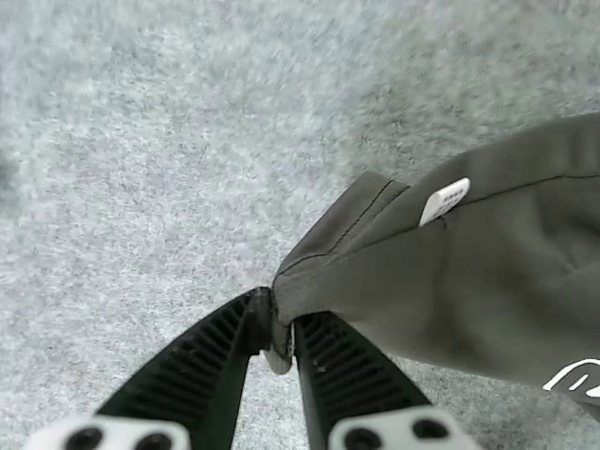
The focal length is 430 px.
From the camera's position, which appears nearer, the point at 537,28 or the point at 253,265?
the point at 537,28

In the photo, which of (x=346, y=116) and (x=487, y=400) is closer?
(x=346, y=116)

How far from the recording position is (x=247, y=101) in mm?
181

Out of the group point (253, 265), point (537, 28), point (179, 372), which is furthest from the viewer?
point (253, 265)

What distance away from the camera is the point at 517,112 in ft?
0.588

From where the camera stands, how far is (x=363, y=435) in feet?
0.241

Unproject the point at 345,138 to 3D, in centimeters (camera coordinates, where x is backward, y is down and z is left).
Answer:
(-18.5, -3.6, -2.4)

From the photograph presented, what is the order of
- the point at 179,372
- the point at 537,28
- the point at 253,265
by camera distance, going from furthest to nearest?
the point at 253,265, the point at 537,28, the point at 179,372

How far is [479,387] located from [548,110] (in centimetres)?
14.8

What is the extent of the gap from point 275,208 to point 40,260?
0.393 feet

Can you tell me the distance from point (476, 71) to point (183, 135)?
12.5 cm

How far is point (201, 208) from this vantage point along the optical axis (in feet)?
0.654

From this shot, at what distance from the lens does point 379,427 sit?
2.93 inches

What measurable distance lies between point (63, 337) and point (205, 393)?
18.0 centimetres

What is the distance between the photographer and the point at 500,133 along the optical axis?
0.183 m

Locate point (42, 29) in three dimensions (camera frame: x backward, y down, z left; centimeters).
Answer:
(-17.2, -7.7, 9.9)

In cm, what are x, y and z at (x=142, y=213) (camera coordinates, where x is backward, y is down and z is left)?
(-20.1, -0.4, 6.9)

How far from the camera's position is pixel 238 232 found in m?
0.204

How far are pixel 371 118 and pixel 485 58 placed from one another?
4.9cm

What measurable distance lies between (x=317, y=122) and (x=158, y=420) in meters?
0.136

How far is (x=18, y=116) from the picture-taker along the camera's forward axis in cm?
18.6

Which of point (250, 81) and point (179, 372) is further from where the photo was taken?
point (250, 81)

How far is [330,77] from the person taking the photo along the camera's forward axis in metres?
0.176
